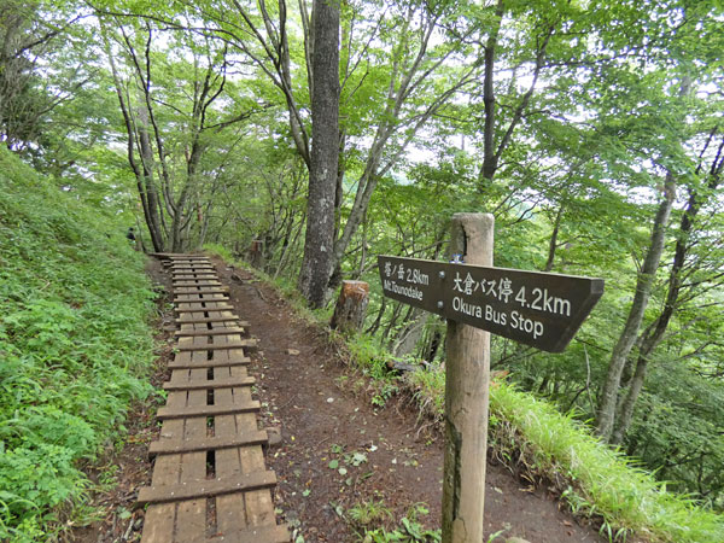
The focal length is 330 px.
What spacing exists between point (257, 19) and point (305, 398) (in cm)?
975

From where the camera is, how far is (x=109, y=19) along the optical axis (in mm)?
8133

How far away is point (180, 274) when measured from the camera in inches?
291

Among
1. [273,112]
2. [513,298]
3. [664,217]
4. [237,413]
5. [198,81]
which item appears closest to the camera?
[513,298]

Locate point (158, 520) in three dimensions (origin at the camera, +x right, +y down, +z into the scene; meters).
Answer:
(-1.24, 1.52, 2.00)

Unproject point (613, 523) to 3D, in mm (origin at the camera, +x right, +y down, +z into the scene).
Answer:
(1735, 1735, 2266)

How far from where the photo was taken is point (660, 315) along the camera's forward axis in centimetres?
860

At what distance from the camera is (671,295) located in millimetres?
8312

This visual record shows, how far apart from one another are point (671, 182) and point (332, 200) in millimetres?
6142

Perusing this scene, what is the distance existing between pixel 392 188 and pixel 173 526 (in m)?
7.12

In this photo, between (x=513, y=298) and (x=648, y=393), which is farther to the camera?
(x=648, y=393)

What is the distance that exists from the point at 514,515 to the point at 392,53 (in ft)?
24.8

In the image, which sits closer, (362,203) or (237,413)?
(237,413)

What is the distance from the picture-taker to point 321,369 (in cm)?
441

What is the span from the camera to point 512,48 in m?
6.19

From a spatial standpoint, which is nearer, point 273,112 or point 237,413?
point 237,413

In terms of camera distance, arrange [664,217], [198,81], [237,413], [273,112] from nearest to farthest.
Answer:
[237,413]
[664,217]
[273,112]
[198,81]

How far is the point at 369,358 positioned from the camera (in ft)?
13.8

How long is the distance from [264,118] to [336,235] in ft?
16.6

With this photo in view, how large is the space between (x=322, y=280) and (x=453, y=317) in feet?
16.3

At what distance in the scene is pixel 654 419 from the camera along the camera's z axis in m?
9.73

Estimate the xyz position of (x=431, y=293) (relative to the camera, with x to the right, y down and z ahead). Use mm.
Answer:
(376, 121, 1782)

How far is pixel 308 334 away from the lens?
5.28 meters
